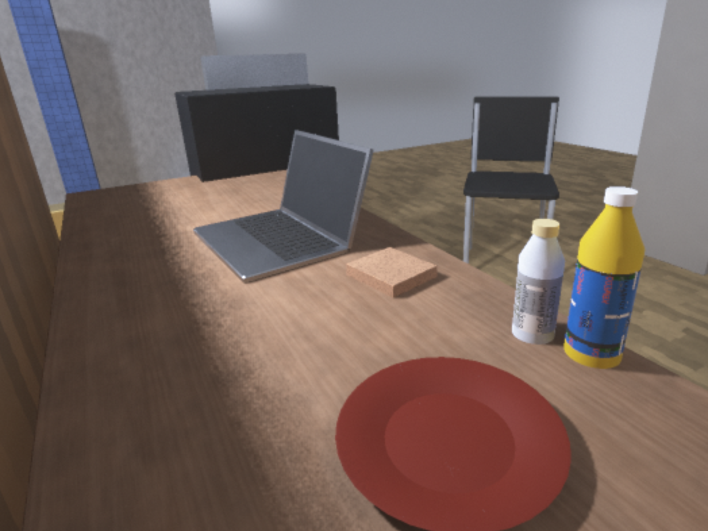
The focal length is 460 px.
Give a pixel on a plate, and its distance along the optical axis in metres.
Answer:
(453, 446), 0.431 metres

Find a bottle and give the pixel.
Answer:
(539,285)

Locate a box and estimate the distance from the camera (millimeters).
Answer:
(392, 272), 733 millimeters

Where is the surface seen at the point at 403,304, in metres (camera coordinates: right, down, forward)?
(0.073, 0.057, 0.681)

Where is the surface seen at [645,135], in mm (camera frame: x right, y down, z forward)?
(1523, -681, 2310)

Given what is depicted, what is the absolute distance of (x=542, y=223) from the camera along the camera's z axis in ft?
1.741

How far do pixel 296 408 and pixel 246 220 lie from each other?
1.982 ft

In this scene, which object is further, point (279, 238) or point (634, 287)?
point (279, 238)

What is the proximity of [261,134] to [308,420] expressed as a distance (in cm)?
112.9

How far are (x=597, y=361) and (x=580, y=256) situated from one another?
0.412ft

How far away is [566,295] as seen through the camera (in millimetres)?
2129

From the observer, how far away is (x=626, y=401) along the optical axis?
47.3 centimetres

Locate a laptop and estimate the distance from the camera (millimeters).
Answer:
(303, 214), 998 millimeters

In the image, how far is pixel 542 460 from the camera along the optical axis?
40.0 cm

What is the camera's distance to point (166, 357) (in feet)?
1.956

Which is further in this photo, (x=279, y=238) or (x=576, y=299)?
(x=279, y=238)

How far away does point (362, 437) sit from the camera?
44.0 cm

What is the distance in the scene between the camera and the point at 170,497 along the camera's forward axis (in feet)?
1.344

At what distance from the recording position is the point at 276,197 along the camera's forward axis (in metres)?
1.218

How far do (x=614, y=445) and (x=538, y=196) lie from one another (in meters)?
1.816
